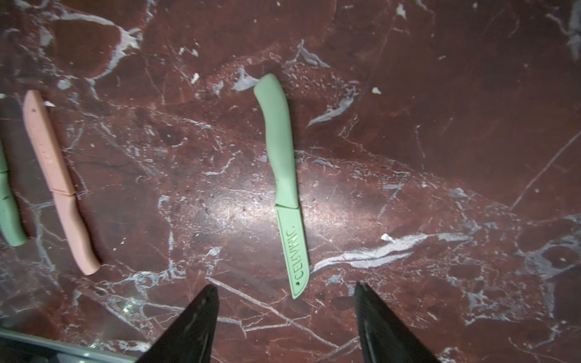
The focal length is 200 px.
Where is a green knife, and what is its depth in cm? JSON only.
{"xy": [269, 92], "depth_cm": 13.1}
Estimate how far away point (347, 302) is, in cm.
18.3
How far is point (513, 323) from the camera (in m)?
0.16
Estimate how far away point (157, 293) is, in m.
0.22
